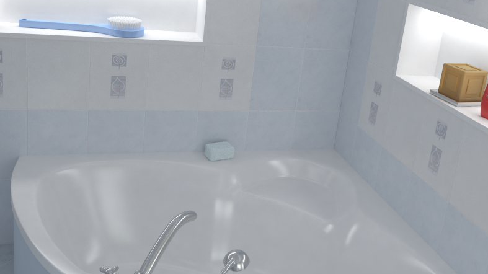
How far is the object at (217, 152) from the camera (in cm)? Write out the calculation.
Opposite edges: (204, 152), (234, 149)
True span ≈ 14.7 cm
Span in the image = √((234 - 204)² + (152 - 149)²) = 30 px
Focal length ≈ 550 px
Distance from the camera = focal length · true span / span in the image = 550 · 14.7 / 30 = 269.5 cm
